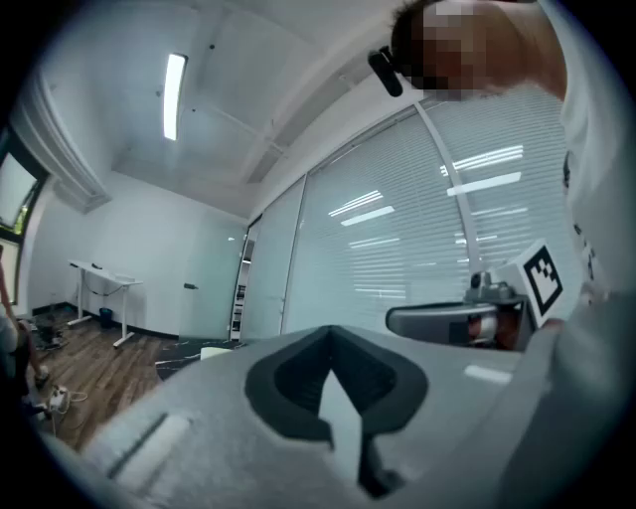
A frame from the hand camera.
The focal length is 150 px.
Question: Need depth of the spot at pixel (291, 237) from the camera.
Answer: approx. 4 ft

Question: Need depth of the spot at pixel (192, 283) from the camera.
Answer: approx. 6 ft

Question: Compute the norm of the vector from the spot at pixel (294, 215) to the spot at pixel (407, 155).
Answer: approx. 3 ft

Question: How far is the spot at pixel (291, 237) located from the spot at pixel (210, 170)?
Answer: approx. 9 ft

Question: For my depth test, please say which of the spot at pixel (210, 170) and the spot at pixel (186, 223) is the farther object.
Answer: the spot at pixel (210, 170)

